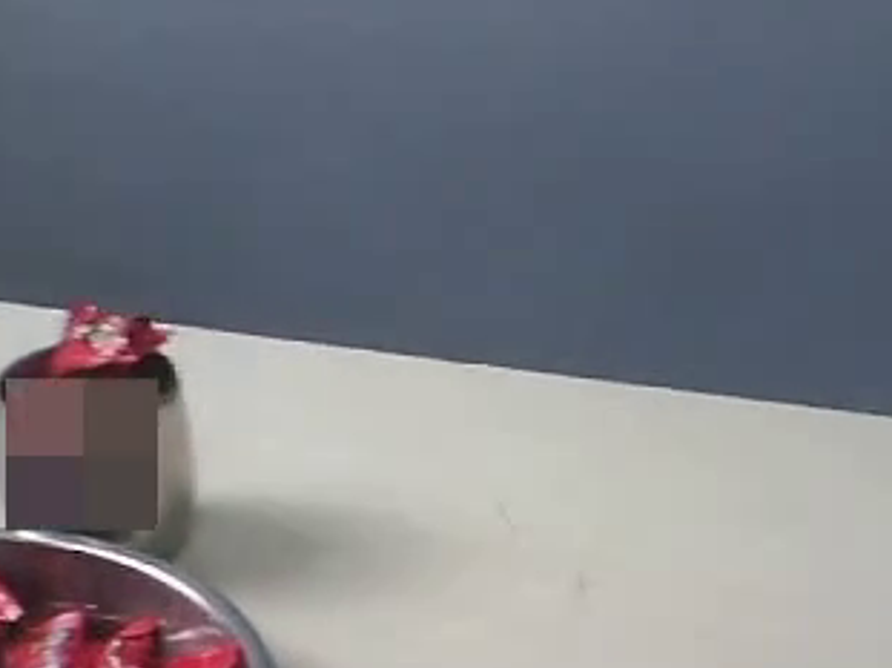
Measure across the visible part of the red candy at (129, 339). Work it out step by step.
True span ≈ 3.9 cm
Edges: (61, 339), (167, 339)
Span in the image = 167 − 61 = 106 px
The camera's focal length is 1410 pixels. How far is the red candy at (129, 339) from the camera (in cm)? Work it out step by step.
Depth = focal length × true span / span in the image = 1410 × 3.9 / 106 = 51.9 cm
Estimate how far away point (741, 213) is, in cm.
91.5
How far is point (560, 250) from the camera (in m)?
0.949
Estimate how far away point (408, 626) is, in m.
0.538
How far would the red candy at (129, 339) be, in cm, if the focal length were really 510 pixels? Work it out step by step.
Depth = focal length × true span / span in the image = 510 × 3.9 / 106 = 18.8 cm
